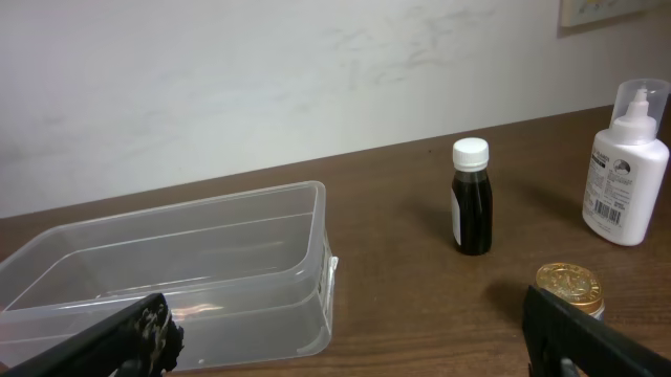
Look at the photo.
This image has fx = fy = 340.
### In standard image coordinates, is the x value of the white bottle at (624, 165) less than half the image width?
No

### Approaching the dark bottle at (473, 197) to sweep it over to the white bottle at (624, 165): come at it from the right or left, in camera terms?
Left

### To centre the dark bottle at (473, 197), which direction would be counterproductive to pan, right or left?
Left

